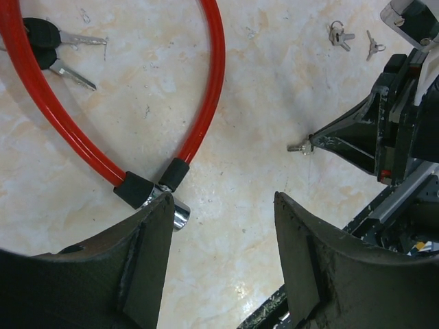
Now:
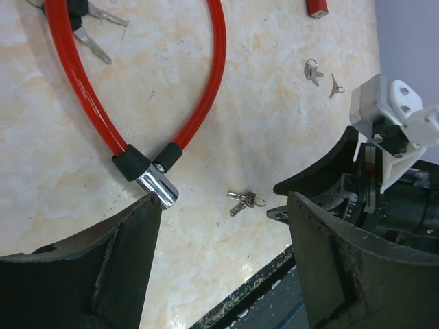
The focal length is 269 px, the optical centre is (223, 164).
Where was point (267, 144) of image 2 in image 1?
[292, 133]
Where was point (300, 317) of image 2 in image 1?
hidden
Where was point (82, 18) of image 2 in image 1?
[56, 49]
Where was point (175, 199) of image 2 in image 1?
[188, 217]
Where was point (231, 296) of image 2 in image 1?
[271, 298]
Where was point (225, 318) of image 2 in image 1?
[266, 321]
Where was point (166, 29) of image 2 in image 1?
[151, 35]
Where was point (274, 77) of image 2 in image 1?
[290, 55]
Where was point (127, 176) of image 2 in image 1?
[132, 204]
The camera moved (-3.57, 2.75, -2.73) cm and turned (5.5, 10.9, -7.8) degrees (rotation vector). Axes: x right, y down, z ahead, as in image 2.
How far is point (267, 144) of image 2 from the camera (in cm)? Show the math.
Match in image 1: (292, 133)
Lens distortion: small
Corrected for the turn = (292, 133) rotated by (-5.5, -10.9, 7.8) degrees = (241, 165)
Disparity in x = 241 − 267 = -26 px
Pixels from centre = 241 − 223 = 18 px
Depth = (focal length × move right − pixels from centre × move ahead) ÷ disparity = (269 × (-3.57) − 18 × (-2.73)) ÷ (-26) = (-960.33 − (-49.14)) ÷ (-26) = -911.19 ÷ (-26) = 35.0 cm
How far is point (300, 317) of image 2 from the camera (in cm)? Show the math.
Match in image 1: hidden, so can't triangulate
Depth ≈ 39.1 cm
